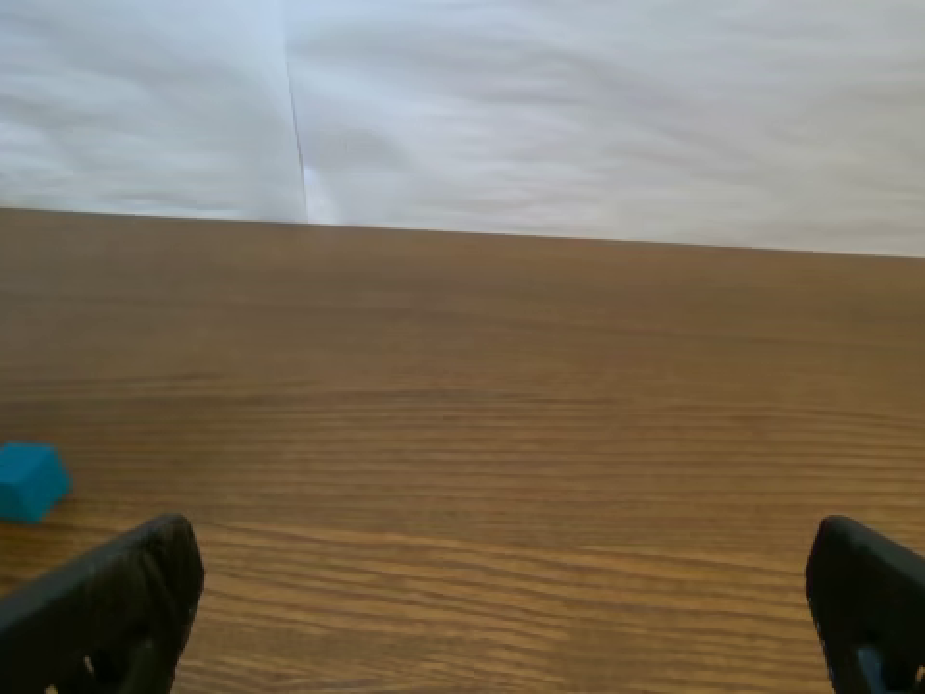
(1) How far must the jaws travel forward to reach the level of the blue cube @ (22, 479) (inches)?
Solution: Depth-wise, along the approach, the blue cube @ (22, 479) lies in front of the fingers by 6.4 in.
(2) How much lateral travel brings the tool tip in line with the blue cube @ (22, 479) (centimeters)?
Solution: The left/right gap between the gripper fingers and the blue cube @ (22, 479) measures 23.7 cm left.
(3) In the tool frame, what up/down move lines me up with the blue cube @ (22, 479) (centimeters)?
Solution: For the arm to point straight at the blue cube @ (22, 479), its up/down shift in the gripper's frame is 12.4 cm down.
